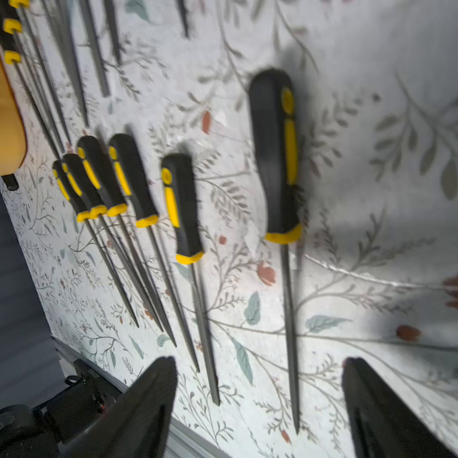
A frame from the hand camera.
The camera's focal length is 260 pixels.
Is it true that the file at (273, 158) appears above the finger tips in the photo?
yes

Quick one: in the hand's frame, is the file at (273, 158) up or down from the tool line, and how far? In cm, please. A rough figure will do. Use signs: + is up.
7

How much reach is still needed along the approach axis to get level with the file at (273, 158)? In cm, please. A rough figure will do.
3

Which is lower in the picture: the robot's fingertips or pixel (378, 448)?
pixel (378, 448)

